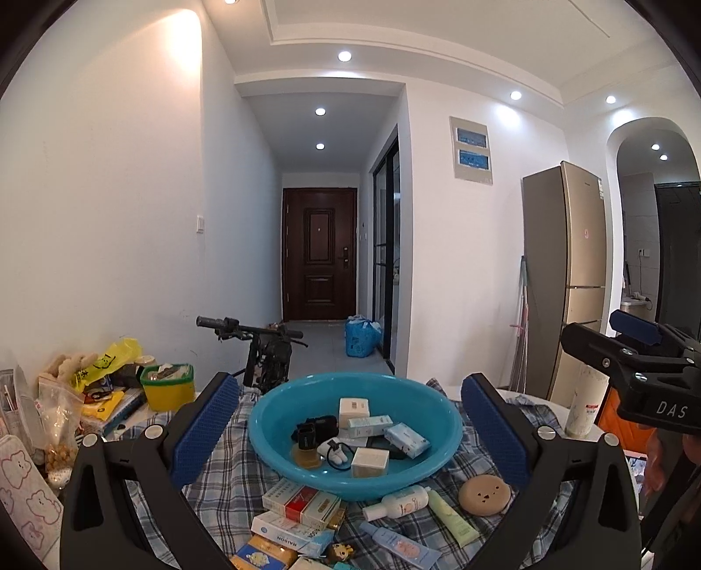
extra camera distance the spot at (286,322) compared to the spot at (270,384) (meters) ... 3.06
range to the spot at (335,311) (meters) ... 4.44
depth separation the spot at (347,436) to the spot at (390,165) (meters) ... 2.07
